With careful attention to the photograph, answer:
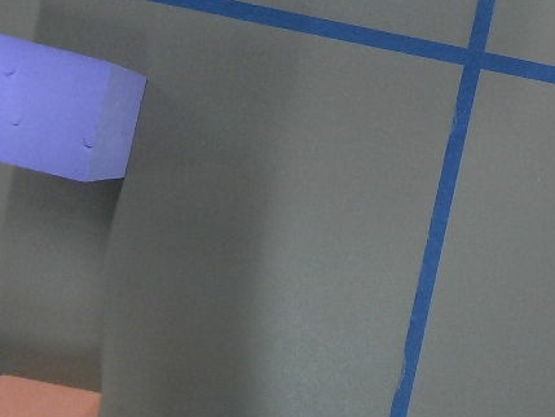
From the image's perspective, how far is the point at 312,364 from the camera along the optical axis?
366mm

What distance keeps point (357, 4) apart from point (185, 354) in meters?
0.232

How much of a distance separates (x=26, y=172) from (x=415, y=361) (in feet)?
0.846

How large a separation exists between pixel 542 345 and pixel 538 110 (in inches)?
5.60

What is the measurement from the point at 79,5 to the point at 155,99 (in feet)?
0.227

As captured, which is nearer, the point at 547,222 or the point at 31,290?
the point at 547,222

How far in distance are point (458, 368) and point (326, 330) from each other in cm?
8.4

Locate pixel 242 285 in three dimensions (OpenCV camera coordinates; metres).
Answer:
(-0.021, 0.046, 0.364)

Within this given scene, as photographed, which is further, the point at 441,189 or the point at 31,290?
the point at 31,290

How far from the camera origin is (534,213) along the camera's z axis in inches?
13.68

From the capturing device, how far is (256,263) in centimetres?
36.2

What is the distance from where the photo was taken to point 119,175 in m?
0.351

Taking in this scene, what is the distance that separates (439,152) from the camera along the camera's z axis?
13.69 inches

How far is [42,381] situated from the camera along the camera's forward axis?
37.8 centimetres

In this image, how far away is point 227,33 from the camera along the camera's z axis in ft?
1.145

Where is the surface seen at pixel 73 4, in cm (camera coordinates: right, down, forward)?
(-11.8, -11.9, 35.3)

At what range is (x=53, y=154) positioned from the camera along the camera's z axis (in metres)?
0.301

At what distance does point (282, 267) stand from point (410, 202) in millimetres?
86

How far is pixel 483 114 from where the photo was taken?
34.4 centimetres

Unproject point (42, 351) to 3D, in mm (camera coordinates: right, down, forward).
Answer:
(-140, 85, 376)
